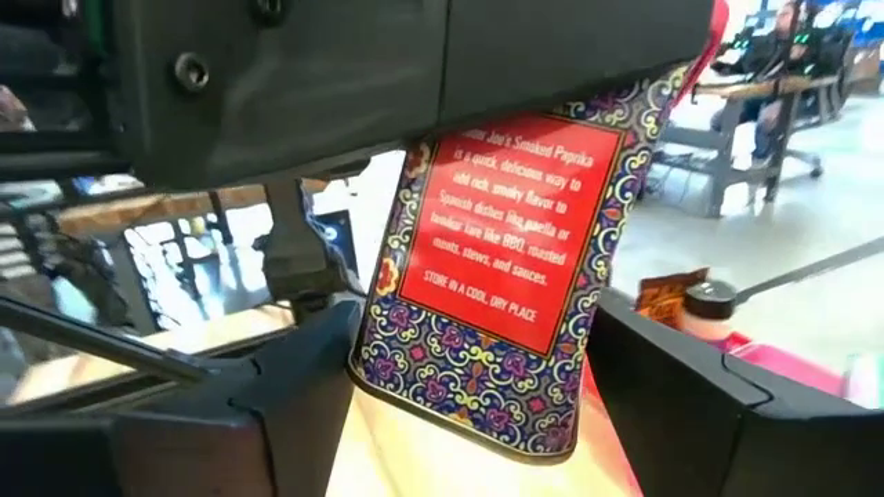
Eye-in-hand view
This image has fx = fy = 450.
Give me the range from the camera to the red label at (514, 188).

7.9 cm

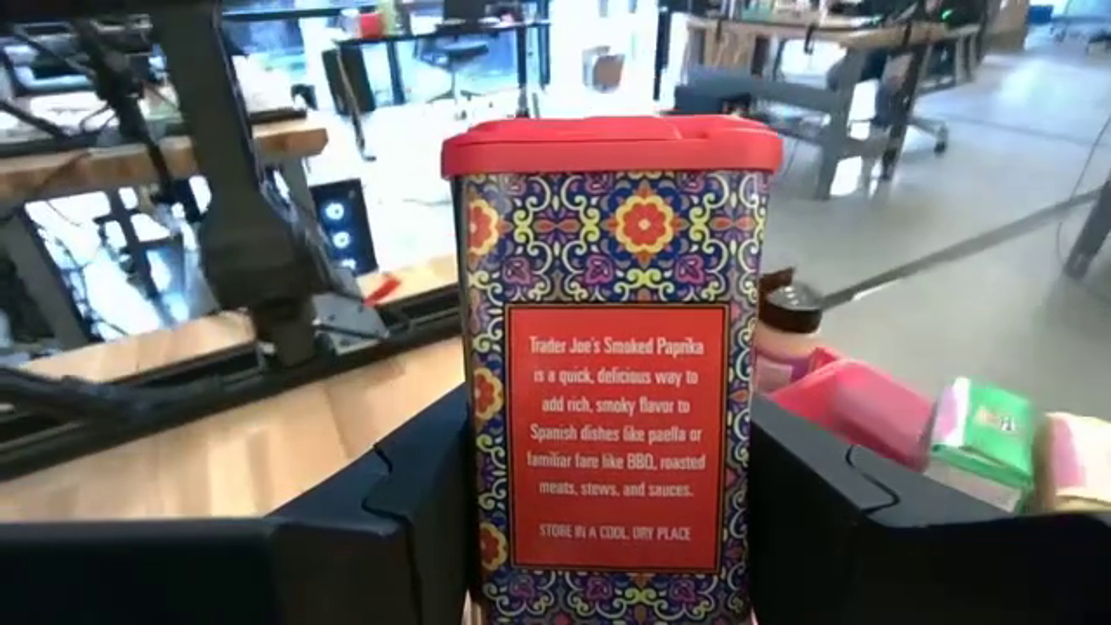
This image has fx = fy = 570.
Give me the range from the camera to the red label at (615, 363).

7.6 cm

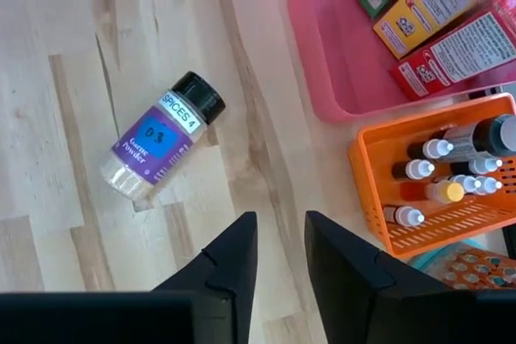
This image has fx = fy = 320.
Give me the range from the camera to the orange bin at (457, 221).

29.2 cm

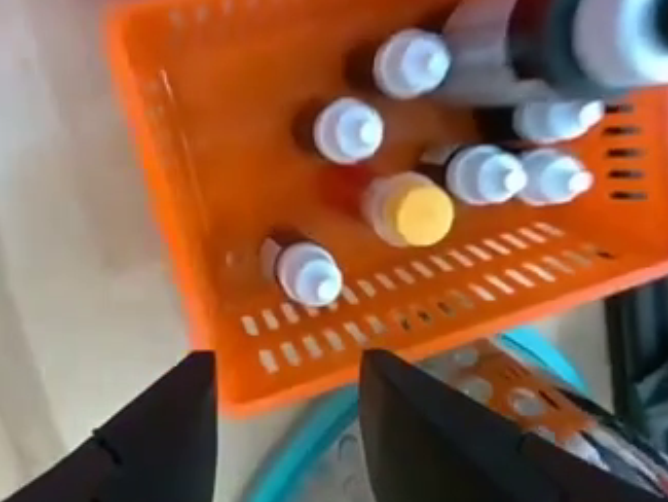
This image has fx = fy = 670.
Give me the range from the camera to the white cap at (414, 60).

18.6 cm

